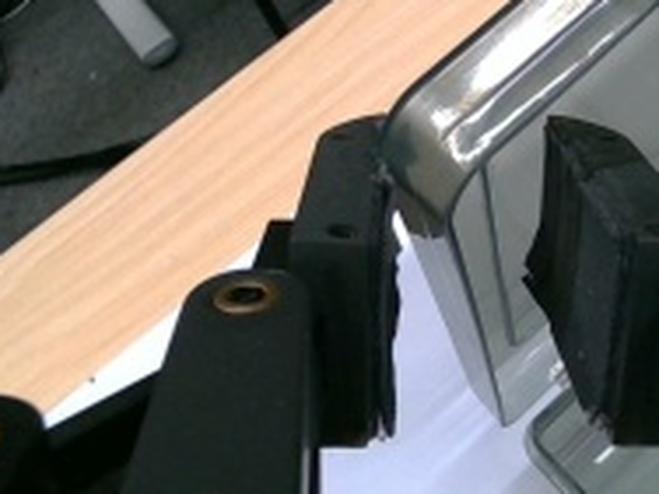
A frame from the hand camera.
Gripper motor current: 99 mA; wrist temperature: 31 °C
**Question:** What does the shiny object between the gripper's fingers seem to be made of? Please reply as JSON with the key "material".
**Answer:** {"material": "metal"}

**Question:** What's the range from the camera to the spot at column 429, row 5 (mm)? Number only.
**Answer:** 346

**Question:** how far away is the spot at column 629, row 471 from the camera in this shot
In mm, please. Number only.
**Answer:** 208

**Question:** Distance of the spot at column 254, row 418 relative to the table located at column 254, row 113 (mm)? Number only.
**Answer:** 298

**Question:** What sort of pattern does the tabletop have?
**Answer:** It has a light wood-grain pattern with fine streaks running along it.

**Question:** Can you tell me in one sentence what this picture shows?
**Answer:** A black two-fingered gripper is open around the edge of a shiny metal container, above a light wood-look table with something white on it.

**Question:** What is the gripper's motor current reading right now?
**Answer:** 99 mA

